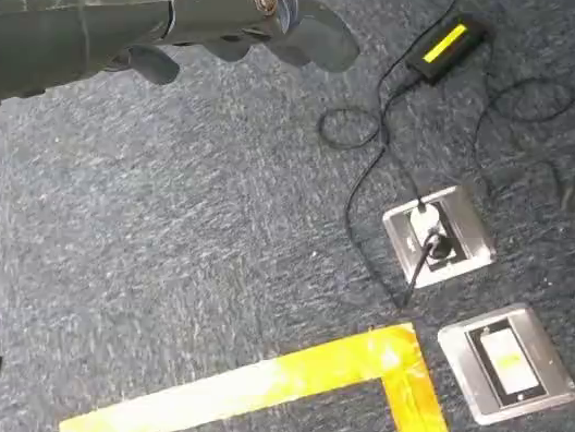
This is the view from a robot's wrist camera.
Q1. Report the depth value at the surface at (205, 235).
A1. Around 29.6 in.

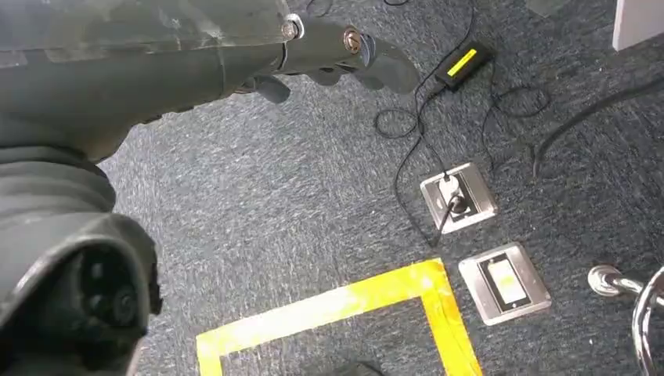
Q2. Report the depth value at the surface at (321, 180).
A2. Around 30.0 in.

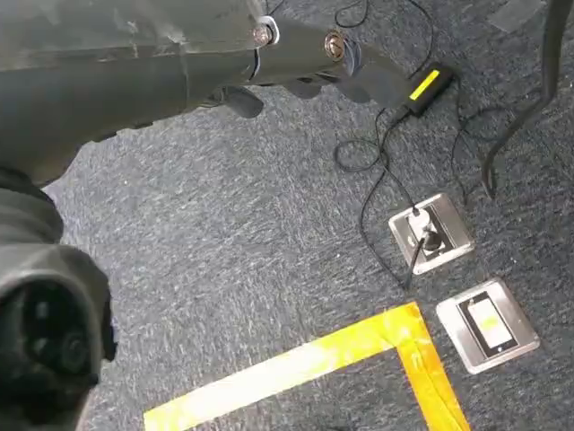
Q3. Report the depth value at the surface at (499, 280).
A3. Around 22.9 in.

